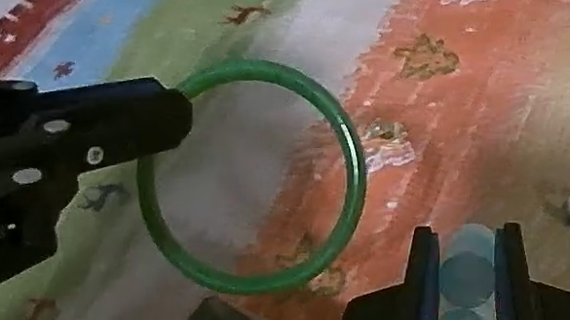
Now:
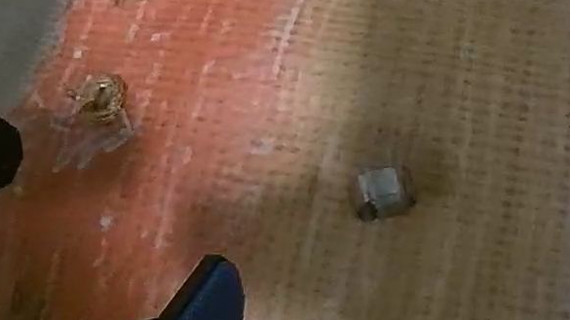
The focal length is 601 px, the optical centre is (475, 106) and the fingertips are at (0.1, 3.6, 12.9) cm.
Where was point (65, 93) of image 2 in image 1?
[357, 125]
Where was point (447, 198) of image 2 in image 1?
out of view
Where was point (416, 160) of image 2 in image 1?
out of view
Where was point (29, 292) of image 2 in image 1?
[316, 241]
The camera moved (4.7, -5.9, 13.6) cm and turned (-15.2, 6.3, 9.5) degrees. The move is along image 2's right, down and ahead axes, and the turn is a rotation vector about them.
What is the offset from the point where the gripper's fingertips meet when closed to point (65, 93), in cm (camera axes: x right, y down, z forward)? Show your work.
Match in image 1: (357, 125)
Lens distortion: too large to triangulate
Estimated depth: about 18.9 cm
Right of the camera: about -15.5 cm
Down from the camera: about -0.5 cm
From the fingertips = (right, down, depth) - fingertips = (-15.5, -0.5, 18.9) - (0.1, 3.6, 12.9) = (-15.6, -4.1, 6.0) cm
Between the fingers? no
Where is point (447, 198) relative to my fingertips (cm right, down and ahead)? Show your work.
Match in image 1: out of view, so can't triangulate
Estimated depth: about 17.0 cm
Right of the camera = (x - centre x) * depth / focal length = (447 - 475) * 17.0 / 601 = -0.8 cm
Down from the camera = (y - centre y) * depth / focal length = (198 - 106) * 17.0 / 601 = 2.6 cm
From the fingertips = (right, down, depth) - fingertips = (-0.8, 2.6, 17.0) - (0.1, 3.6, 12.9) = (-0.9, -1.0, 4.1) cm
Between the fingers? no
